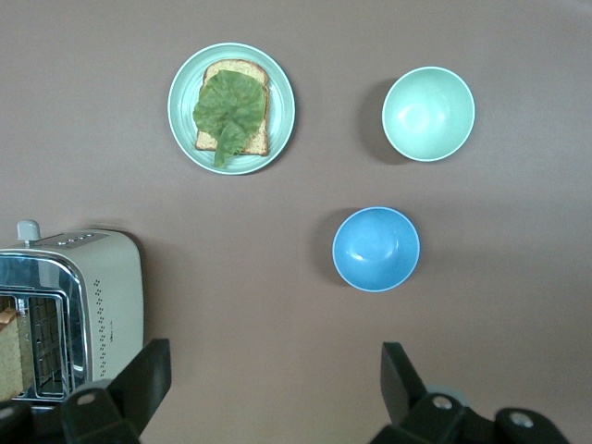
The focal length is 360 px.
Is the breadth of the bowl at pixel (428, 108) smaller than 70 mm? (yes/no)
no
How wide does the plate at pixel (183, 94) measure? (Unit: mm) Reply in plain English.
199 mm, roughly.
camera to the bowl at pixel (428, 108) distance pls
(Unit: mm) Reply in plain English.
559 mm, roughly.
